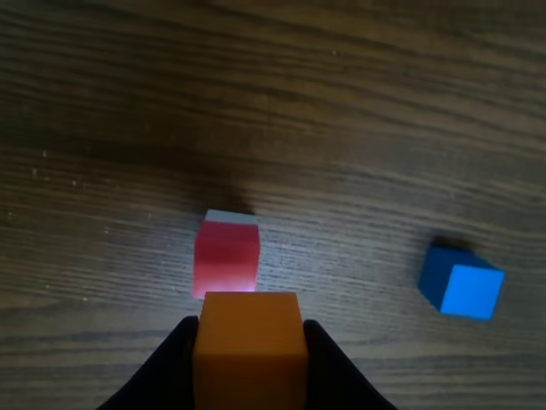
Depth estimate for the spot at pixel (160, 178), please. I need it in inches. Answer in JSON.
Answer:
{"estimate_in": 7.3}
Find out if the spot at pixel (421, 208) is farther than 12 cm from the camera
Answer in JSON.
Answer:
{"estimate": true}
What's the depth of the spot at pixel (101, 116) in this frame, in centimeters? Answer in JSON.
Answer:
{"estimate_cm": 17.6}
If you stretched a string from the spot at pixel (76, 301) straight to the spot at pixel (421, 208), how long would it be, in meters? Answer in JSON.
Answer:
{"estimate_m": 0.194}
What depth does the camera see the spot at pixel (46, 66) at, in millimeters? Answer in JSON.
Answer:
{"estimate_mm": 169}
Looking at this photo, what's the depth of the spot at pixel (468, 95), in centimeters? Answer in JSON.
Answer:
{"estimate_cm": 18.9}
